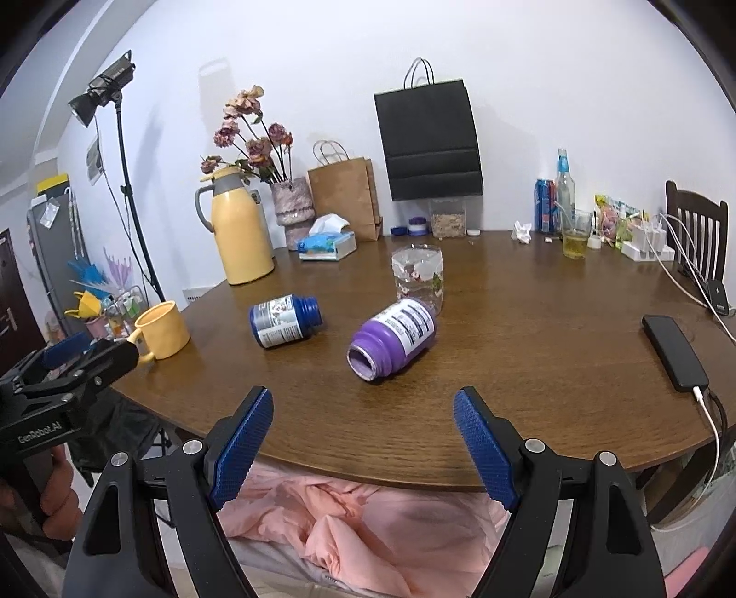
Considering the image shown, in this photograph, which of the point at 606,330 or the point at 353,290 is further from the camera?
the point at 353,290

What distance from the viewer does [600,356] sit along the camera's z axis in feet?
0.82

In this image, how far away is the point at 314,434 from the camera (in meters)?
0.25

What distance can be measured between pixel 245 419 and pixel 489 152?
0.89m

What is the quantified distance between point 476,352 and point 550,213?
0.64 meters

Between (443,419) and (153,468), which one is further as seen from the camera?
(443,419)

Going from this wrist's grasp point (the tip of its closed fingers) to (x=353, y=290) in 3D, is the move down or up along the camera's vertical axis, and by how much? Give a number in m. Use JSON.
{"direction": "up", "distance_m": 0.077}

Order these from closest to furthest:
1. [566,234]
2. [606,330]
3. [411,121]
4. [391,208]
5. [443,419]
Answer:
[443,419] < [606,330] < [566,234] < [411,121] < [391,208]

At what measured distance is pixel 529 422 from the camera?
0.695ft

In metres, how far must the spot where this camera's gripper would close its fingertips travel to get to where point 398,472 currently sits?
0.12

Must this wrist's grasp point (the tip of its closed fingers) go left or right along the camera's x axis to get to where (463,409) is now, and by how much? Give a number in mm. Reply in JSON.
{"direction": "right", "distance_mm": 39}

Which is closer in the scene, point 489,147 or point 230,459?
point 230,459

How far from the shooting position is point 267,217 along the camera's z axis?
3.151 ft

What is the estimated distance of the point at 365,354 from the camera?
0.904 feet

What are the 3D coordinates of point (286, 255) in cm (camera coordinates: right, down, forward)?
(-25.2, -18.5, 88.4)

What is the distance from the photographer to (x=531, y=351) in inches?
11.59

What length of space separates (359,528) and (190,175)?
1.37 metres

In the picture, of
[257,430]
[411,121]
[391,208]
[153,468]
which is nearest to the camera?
[153,468]

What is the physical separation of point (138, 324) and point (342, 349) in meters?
0.40

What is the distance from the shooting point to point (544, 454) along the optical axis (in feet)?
0.21

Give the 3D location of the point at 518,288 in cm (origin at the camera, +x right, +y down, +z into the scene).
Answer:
(26.6, -4.0, 43.5)

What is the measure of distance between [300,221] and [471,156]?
554mm

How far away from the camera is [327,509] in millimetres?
325

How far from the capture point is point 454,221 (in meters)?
0.73

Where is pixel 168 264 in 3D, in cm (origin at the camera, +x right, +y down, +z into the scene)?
(-109.8, -26.8, 129.6)

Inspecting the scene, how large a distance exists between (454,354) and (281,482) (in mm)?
305

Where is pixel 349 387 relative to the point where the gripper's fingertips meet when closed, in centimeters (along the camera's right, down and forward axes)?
(-1.6, 4.6, 17.3)
